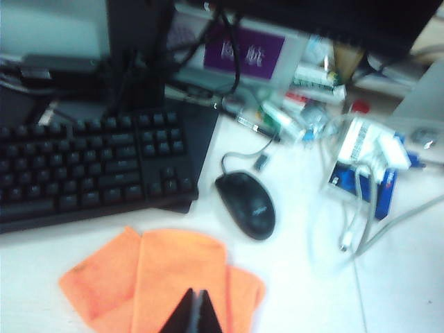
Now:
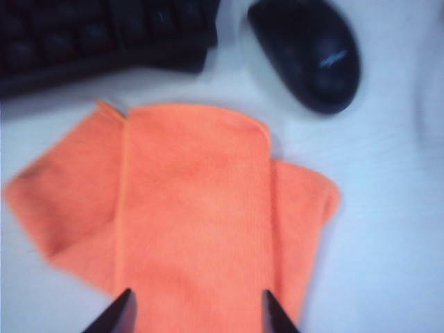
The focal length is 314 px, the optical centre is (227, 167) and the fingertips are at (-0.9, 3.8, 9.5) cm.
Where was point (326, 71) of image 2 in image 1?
[256, 217]
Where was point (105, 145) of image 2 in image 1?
[127, 253]
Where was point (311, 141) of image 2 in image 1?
[250, 255]
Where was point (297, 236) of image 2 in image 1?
[240, 312]
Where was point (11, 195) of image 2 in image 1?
[65, 282]
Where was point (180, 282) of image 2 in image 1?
out of view
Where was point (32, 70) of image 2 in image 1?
[93, 207]
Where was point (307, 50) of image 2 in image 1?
[246, 205]
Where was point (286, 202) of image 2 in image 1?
[235, 290]
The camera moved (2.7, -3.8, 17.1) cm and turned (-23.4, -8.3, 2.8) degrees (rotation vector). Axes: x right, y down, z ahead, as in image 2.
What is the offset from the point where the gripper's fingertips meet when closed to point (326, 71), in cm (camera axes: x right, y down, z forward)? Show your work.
Same point in image 1: (256, 217)
Lens distortion: small
With the camera's turn undone = (256, 217) rotated by (23.4, 8.3, -2.8) degrees = (304, 83)
Parallax in x = 304 - 326 = -22 px
Pixels from centre = 304 - 227 = 77 px
Depth = (focal length * move right - pixels from centre * move ahead) / parallax = (314 * 2.7 - 77 * 17.1) / (-22) = (847.8 - 1316.7) / (-22) = -468.9 / (-22) = 21.3 cm
Right of the camera = (x - centre x) * depth / focal length = (326 - 227) * 21.3 / 314 = 6.7 cm
Down from the camera = (y - centre y) * depth / focal length = (71 - 167) * 21.3 / 314 = -6.5 cm
Offset = (right, down, depth) - fingertips = (6.7, -6.5, 21.3) - (-0.9, 3.8, 9.5) = (7.6, -10.3, 11.8) cm
Would closing now pinch that exact spot? no
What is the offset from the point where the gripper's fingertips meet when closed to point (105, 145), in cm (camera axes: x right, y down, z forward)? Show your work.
Same point in image 1: (127, 253)
Lens distortion: small
With the camera's turn undone = (127, 253) rotated by (23.4, 8.3, -2.8) degrees = (179, 125)
Parallax in x = 179 - 105 = 74 px
Pixels from centre = 179 - 227 = -48 px
Depth = (focal length * move right - pixels from centre * move ahead) / parallax = (314 * 2.7 - (-48) * 17.1) / 74 = (847.8 - (-820.8)) / 74 = 1668.6 / 74 = 22.5 cm
Right of the camera = (x - centre x) * depth / focal length = (105 - 227) * 22.5 / 314 = -8.7 cm
Down from the camera = (y - centre y) * depth / focal length = (145 - 167) * 22.5 / 314 = -1.6 cm
Offset = (right, down, depth) - fingertips = (-8.7, -1.6, 22.5) - (-0.9, 3.8, 9.5) = (-7.8, -5.4, 13.0) cm
Would closing now pinch that exact spot? no
